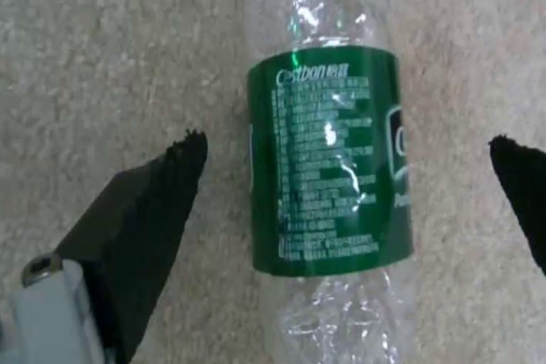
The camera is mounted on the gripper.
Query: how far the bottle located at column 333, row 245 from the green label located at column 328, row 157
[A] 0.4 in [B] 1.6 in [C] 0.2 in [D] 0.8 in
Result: [D]
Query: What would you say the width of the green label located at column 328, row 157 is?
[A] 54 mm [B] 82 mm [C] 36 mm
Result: [A]
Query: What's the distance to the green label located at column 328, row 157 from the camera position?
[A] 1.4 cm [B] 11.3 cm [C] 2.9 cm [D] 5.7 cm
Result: [B]
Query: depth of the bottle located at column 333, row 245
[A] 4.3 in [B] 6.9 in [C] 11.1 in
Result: [A]
